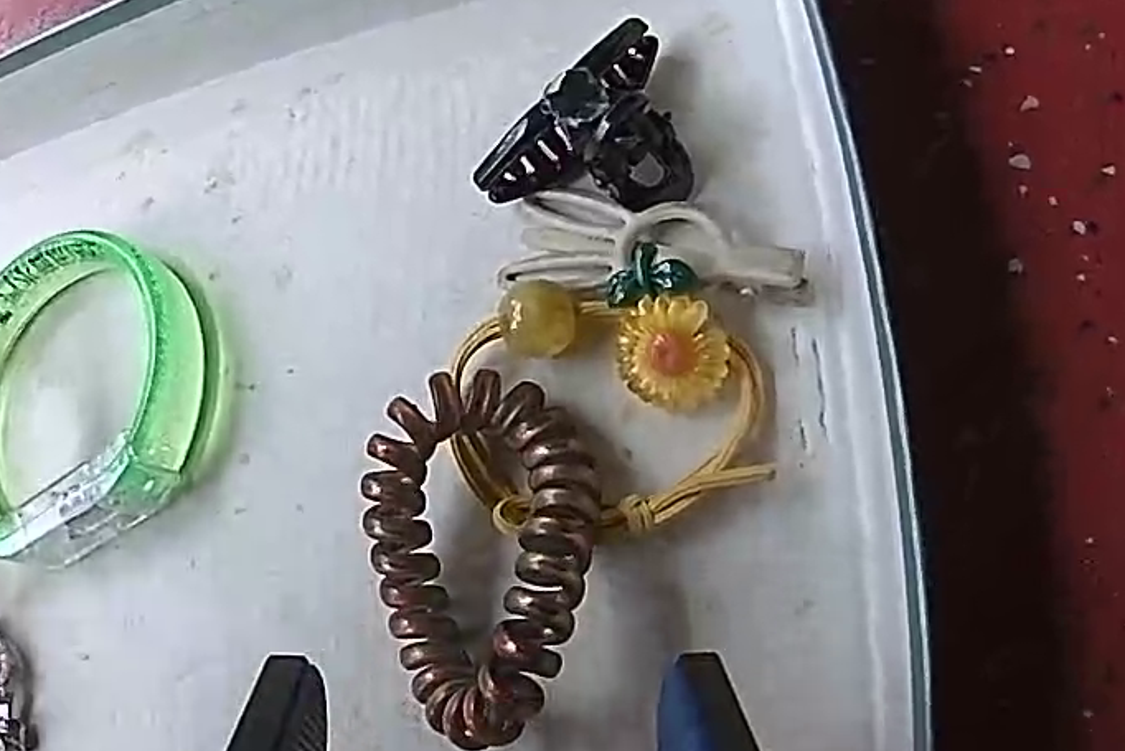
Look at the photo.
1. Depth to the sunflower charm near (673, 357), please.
~15.9cm
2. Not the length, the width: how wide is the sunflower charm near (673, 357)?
~1.7cm
